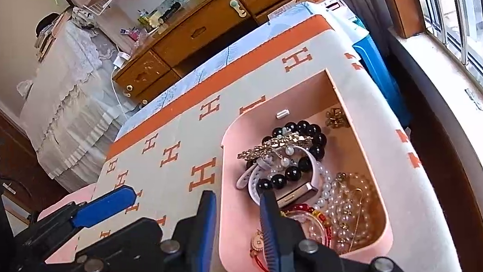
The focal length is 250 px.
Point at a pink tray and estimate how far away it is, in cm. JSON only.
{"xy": [308, 101], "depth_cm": 26.4}
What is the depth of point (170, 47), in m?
1.155
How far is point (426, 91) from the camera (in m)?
0.664
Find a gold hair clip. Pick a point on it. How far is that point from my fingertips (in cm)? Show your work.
Where the fingertips would meet: pixel (239, 201), depth ≈ 12.9 cm
Gold hair clip: pixel (292, 139), depth ≈ 22.2 cm
Ahead = object depth - fingertip depth = 22.2 - 12.9 = 9.3 cm
Right of the fingertips ≈ 4.9 cm
Down from the fingertips ≈ -3.0 cm
Distance = √(ahead² + right² + down²) = √(9.3² + 4.9² + (-3.0)²) = 10.9 cm
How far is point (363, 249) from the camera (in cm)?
12.1
